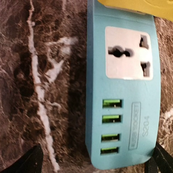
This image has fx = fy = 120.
Measured from the fingertips, the blue power strip at (123, 108) is 2.0 in away.
In the wrist camera image, the vertical offset of the yellow cube adapter at (152, 7) from the gripper's pointing line is 4.1 in up.
In the photo, the yellow cube adapter at (152, 7) is found to the right of the gripper.
Relative to the camera, the yellow cube adapter at (152, 7) sits at a depth of 1.9 in.
